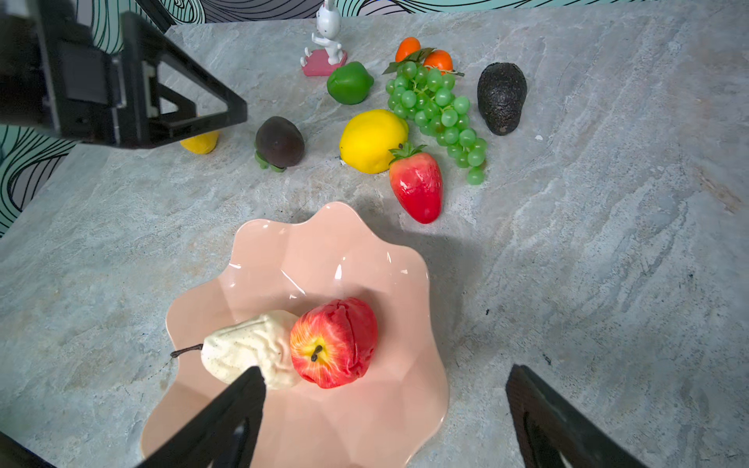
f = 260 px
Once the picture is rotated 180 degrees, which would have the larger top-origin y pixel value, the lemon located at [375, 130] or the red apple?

the lemon

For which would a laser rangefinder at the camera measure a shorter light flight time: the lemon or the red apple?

the red apple

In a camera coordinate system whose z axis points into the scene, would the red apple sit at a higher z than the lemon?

no

